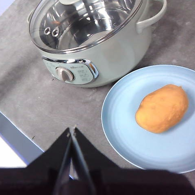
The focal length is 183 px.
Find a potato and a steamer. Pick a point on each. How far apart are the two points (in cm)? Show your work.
Potato: pixel (161, 108), depth ≈ 28.6 cm
Steamer: pixel (117, 53), depth ≈ 32.8 cm
Difference in the image plane ≈ 11.3 cm
Depth difference = 32.8 − 28.6 = 4.2 cm
Straight-line distance = √(difference in the image plane² + depth difference²) = √(11.3² + 4.2²) = 12.1 cm
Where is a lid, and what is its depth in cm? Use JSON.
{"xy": [72, 28], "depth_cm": 47.4}
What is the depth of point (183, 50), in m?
0.382
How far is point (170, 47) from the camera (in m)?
0.397
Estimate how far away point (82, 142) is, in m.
0.104
